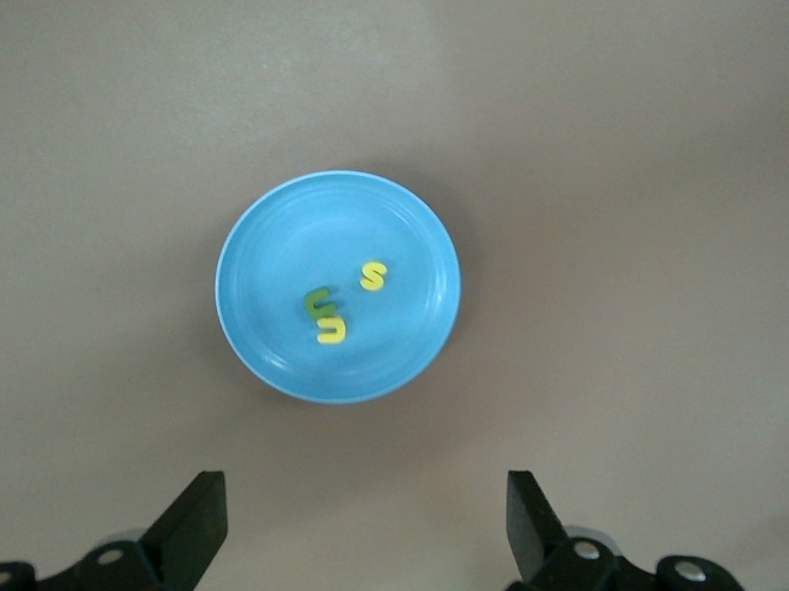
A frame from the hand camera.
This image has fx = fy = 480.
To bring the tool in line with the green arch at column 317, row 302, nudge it left.
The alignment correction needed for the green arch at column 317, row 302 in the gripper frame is 59 mm to the left and 39 mm up.
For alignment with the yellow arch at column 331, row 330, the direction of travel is left.
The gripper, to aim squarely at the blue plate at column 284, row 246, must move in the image up.
